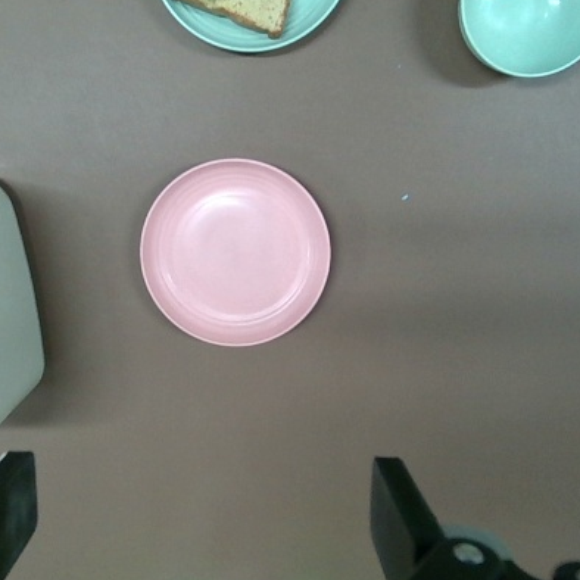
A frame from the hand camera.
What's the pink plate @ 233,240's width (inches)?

7.9

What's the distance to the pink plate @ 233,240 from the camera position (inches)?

24.2

